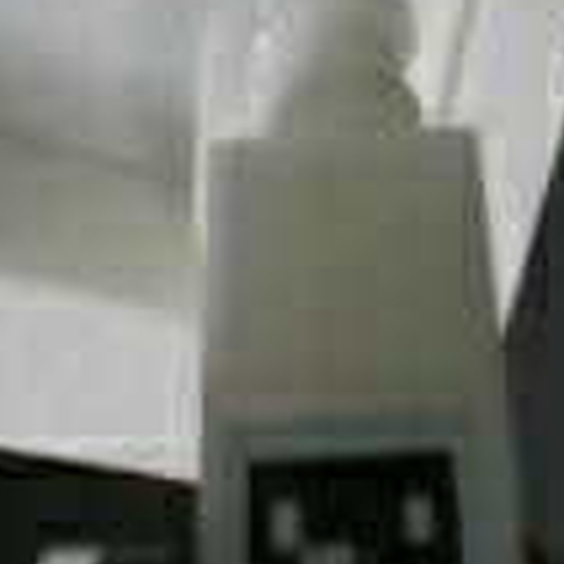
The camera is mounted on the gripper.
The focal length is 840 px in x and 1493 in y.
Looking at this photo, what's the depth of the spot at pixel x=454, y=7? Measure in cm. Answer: 14.4 centimeters.
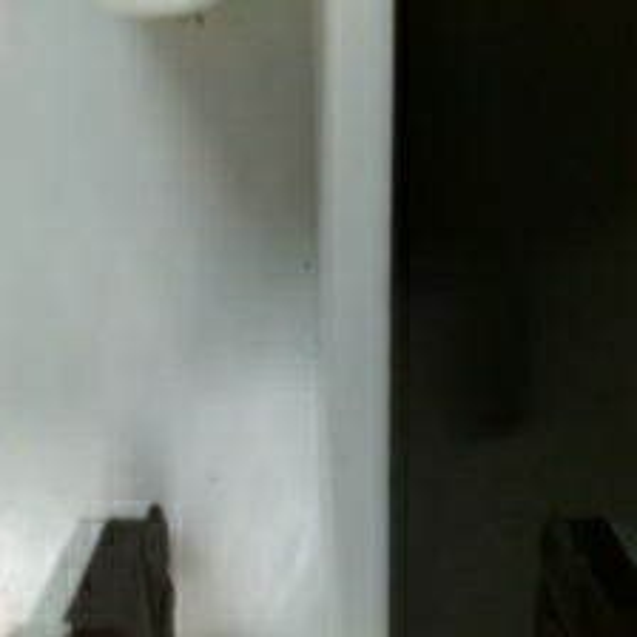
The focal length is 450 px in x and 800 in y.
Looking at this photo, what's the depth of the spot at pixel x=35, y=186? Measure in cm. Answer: 7.3 centimeters.
